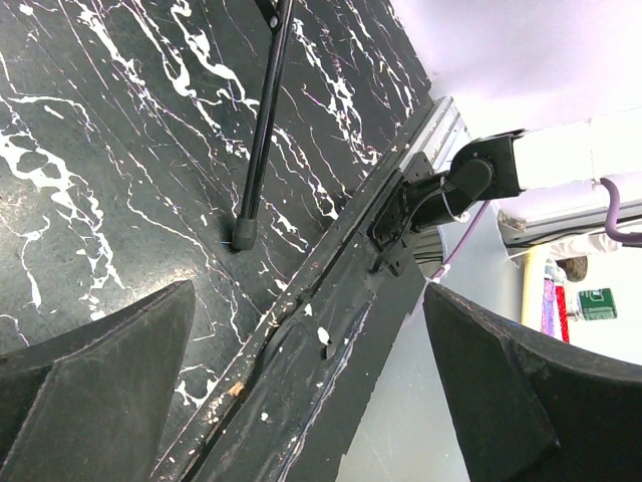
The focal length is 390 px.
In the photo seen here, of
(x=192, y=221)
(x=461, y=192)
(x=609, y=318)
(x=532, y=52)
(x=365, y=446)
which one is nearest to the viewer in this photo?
(x=192, y=221)

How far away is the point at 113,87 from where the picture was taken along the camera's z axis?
0.266 m

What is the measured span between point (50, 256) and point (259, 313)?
0.150m

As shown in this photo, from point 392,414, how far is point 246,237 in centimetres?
25.1

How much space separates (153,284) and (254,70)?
0.221 metres

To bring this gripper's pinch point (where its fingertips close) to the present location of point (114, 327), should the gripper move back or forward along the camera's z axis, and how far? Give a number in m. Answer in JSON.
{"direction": "back", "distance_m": 0.053}

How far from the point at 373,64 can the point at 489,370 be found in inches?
19.97

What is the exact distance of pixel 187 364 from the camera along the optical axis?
265 mm

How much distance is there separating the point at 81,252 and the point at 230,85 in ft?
0.624

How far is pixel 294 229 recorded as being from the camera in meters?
0.361

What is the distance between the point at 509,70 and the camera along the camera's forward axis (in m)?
0.614

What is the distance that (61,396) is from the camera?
71 mm

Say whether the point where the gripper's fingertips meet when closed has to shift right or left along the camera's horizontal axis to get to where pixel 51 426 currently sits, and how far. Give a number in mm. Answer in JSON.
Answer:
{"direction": "left", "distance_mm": 44}

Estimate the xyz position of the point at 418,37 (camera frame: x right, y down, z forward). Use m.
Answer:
(0.170, -0.333, 0.629)

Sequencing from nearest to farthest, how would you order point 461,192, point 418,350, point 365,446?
1. point 365,446
2. point 461,192
3. point 418,350

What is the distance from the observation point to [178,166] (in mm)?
289

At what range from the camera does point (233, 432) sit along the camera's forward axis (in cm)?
28.3

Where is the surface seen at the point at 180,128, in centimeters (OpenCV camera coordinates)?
(-10.1, -8.8, 29.7)

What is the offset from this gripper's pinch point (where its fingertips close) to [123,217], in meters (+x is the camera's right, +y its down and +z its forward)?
(-0.122, -0.036, 0.105)

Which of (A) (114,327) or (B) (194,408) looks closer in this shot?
(A) (114,327)

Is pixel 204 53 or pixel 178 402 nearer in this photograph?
pixel 178 402

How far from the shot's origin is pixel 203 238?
292mm

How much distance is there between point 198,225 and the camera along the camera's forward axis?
0.292 metres

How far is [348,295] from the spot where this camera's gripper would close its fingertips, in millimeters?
256

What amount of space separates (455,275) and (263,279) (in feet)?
1.163

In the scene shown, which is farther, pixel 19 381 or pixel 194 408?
pixel 194 408

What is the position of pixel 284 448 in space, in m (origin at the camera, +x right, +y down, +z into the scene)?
(-0.023, 0.162, 0.310)
